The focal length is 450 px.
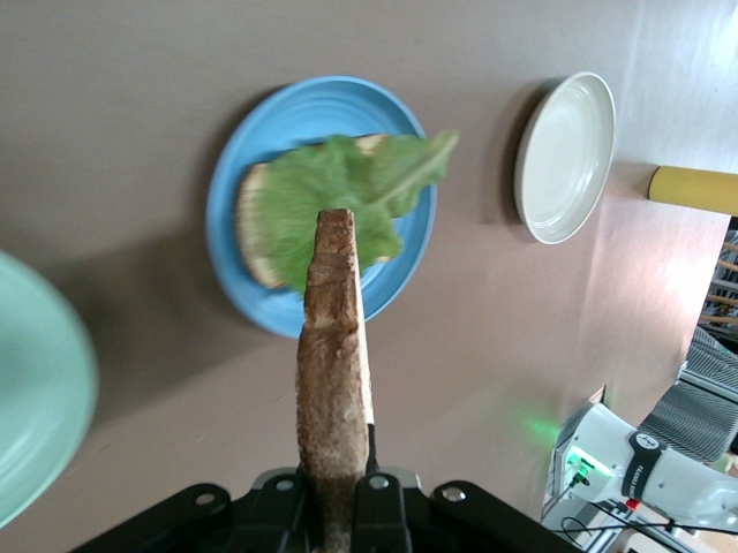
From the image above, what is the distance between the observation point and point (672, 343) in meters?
1.25

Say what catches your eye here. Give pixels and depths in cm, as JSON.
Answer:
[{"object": "lettuce", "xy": [336, 196], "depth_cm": 33.5}]

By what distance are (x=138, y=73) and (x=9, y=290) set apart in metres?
0.14

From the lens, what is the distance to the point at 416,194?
1.221ft

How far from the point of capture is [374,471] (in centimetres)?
12.6

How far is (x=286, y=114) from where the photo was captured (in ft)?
1.02

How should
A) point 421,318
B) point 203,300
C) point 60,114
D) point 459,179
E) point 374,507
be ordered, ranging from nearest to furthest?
point 374,507
point 60,114
point 203,300
point 459,179
point 421,318

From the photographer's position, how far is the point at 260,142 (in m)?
0.30

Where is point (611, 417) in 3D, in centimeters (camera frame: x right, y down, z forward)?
(48.1, 27.5, 89.3)

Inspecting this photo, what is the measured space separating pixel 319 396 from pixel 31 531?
0.31m

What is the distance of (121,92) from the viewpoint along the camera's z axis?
252 mm

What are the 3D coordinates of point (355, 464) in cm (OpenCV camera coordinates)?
(-0.4, 4.8, 11.7)

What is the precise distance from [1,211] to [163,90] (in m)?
0.11

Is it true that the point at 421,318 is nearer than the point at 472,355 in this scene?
Yes

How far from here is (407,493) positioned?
119mm

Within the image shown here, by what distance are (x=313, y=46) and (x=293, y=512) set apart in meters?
0.31

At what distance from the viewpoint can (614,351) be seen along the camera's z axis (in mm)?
936

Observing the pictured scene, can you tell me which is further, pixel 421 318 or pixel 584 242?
pixel 584 242
